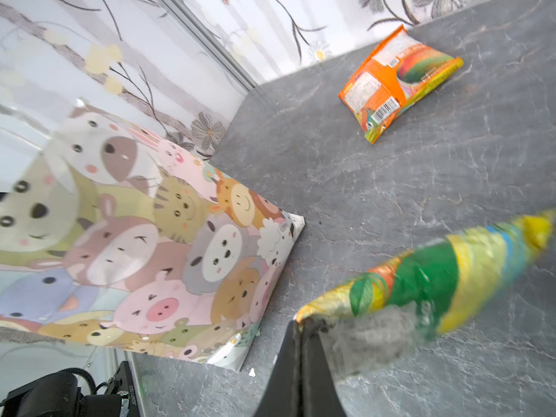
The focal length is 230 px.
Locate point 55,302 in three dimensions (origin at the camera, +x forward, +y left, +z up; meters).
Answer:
(0.166, 0.139, -0.055)

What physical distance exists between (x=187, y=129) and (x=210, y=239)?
61.6 centimetres

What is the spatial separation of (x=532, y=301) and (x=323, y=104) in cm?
39.6

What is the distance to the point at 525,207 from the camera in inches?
6.86

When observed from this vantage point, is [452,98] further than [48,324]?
Yes

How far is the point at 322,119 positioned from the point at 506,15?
26.8 centimetres

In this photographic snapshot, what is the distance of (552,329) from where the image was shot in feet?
0.467

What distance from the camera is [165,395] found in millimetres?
404

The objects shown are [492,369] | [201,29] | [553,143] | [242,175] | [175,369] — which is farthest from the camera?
[201,29]

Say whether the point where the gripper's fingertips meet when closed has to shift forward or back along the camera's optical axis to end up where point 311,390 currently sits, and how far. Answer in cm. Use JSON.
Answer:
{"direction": "back", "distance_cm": 3.3}

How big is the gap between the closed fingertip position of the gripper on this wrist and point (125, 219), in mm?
134

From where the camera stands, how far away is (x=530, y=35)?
224 mm

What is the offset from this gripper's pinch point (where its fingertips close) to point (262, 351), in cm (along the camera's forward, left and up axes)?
(20.9, 2.6, -12.1)

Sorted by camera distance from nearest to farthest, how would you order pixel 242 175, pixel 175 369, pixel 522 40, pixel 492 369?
pixel 492 369, pixel 522 40, pixel 175 369, pixel 242 175

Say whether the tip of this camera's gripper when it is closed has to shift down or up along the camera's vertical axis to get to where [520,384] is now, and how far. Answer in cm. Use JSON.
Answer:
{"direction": "down", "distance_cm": 6.2}

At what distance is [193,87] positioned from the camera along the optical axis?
722mm

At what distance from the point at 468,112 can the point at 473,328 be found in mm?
208

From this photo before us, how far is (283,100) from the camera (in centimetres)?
56.8

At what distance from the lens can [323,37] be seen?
51.4 cm

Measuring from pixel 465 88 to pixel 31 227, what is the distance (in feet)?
1.291

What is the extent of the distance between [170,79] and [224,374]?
2.275 ft

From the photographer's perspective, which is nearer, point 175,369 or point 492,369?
point 492,369

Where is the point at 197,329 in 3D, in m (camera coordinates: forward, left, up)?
(0.241, 0.076, -0.109)

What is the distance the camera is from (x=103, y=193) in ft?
0.512

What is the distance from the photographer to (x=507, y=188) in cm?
18.8

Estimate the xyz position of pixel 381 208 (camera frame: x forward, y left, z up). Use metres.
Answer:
(0.266, -0.122, 0.000)
